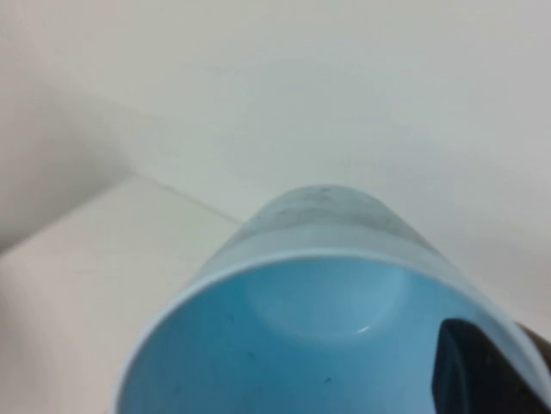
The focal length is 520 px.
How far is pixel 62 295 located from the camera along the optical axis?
31.38 inches

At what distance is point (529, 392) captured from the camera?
0.081 metres

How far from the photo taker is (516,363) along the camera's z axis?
97mm

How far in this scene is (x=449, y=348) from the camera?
104 mm

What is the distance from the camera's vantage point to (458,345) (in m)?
0.099

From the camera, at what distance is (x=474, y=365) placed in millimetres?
90

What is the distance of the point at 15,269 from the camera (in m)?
0.889
